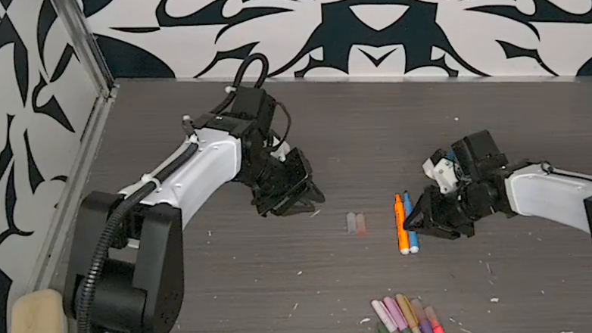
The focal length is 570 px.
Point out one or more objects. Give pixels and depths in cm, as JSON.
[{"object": "beige sponge block", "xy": [38, 323], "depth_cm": 86.0}, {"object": "purple highlighter pen", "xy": [427, 322], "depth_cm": 88.9}]
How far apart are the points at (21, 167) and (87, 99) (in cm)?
28.9
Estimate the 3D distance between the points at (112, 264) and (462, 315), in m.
0.568
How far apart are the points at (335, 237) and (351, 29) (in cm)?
43.2
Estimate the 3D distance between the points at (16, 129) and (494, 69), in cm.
93.8
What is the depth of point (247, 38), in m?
1.190
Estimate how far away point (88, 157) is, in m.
1.163
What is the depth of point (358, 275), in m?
0.955
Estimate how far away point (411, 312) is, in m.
0.903
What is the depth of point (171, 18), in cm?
115.2
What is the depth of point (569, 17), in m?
1.155
